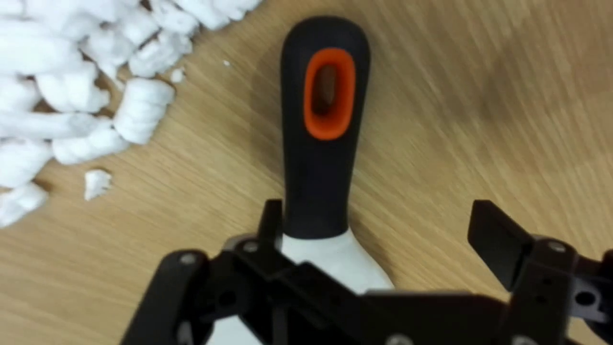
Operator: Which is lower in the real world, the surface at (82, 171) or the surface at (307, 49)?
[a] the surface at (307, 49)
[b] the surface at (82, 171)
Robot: b
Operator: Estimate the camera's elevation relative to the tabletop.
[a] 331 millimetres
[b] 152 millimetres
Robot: b
